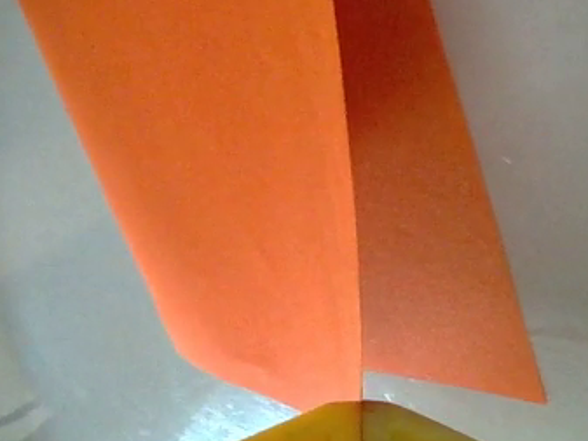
Let me know the depth of pixel x=376, y=347. 12.9 centimeters
Along the viewing direction, how far away is pixel x=217, y=255? 15.0 centimeters
Can you tell how far pixel x=524, y=63 is from the camera? 8.2 centimeters
What's the length of the vector from pixel x=149, y=264 to pixel x=376, y=347? 7.0 centimeters
Find the depth of pixel x=149, y=264. 17.5 centimeters
Am I right that pixel x=384, y=257 is closer to the camera than pixel x=395, y=436, or not? Reply YES or NO. NO
